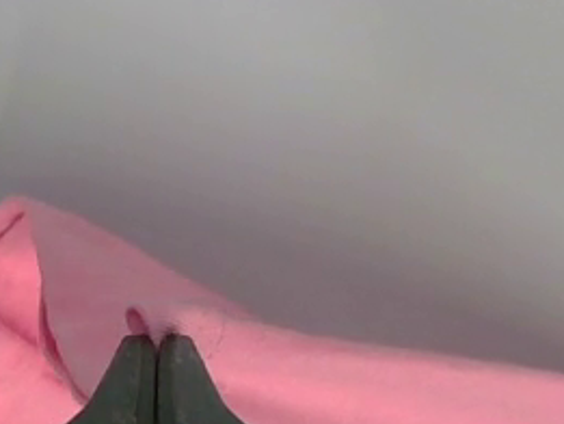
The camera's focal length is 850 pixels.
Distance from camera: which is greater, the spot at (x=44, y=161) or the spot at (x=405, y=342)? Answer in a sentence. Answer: I'd go with the spot at (x=405, y=342).
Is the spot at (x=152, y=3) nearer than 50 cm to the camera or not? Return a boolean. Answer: true
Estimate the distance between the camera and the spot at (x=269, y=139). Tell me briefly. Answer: Roughly 33.9 cm.
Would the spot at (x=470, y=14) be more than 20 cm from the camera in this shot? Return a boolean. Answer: true
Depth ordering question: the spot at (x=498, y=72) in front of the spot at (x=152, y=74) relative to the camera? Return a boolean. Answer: false
